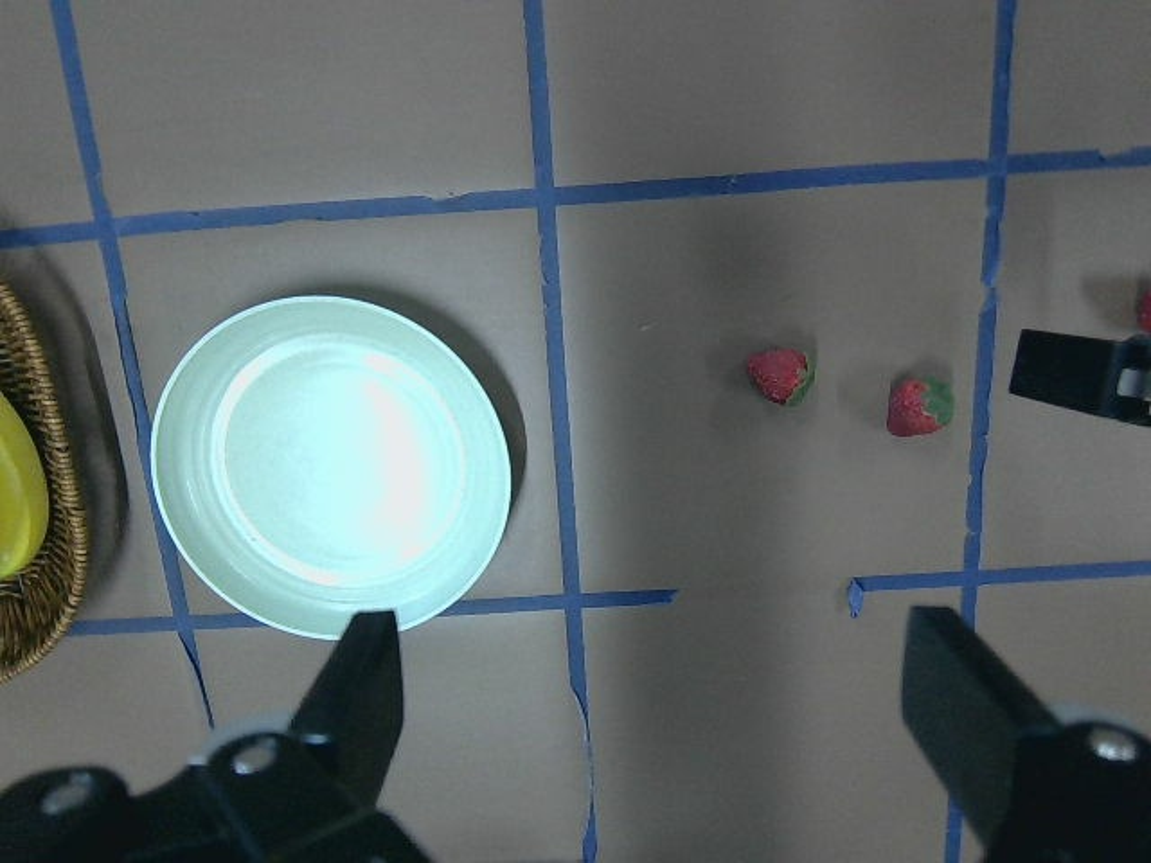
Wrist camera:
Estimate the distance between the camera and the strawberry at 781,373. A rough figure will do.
445 mm.

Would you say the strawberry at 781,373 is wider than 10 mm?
Yes.

